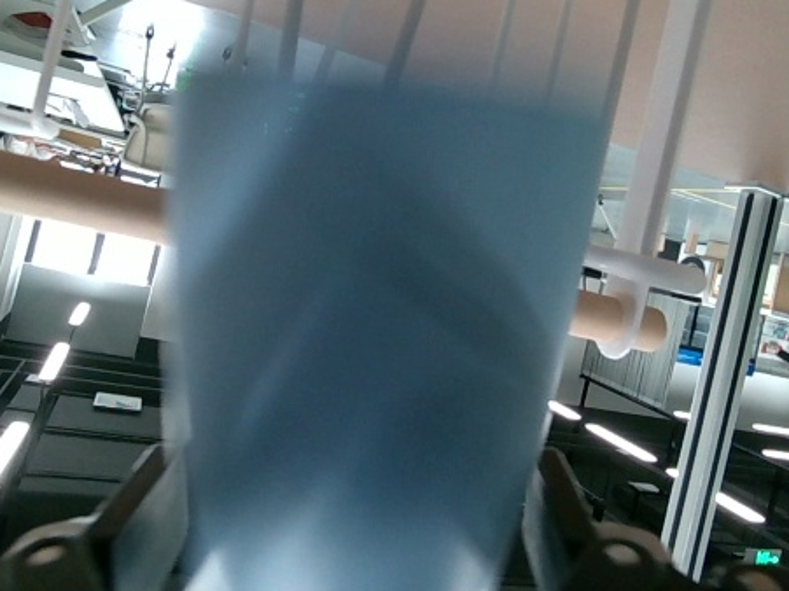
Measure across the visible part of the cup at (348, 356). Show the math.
Physical size ≈ 6.7 cm
Endpoints: (178, 345), (556, 371)
Size in pixels = √((556 − 178)² + (371 − 345)²) = 379 px
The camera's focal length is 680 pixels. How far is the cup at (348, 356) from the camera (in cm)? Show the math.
Distance from the camera = focal length × physical size ÷ size in pixels = 680 × 6.7 ÷ 379 = 12.0 cm
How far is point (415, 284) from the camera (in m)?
0.11
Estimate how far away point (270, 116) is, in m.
0.11
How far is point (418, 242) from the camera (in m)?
0.11
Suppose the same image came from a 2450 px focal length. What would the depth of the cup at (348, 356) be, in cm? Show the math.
Distance from the camera = focal length × physical size ÷ size in pixels = 2450 × 6.7 ÷ 379 = 43.3 cm
